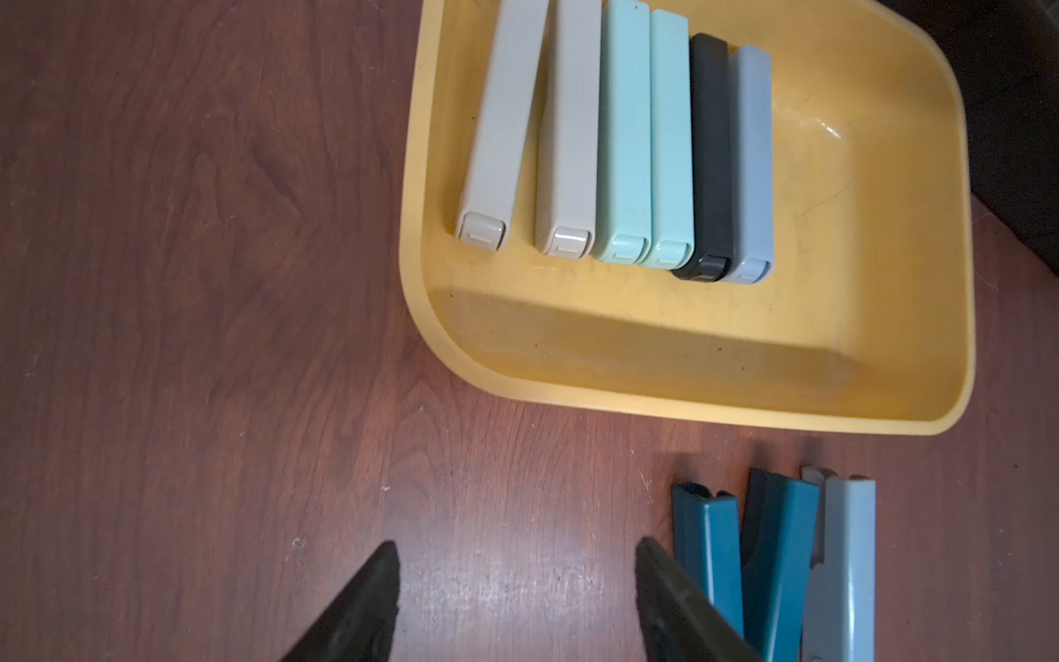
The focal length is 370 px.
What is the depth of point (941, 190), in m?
0.254
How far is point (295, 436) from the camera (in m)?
0.183
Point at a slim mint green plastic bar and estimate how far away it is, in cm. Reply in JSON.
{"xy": [623, 189], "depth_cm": 20.7}
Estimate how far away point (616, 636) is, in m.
0.224
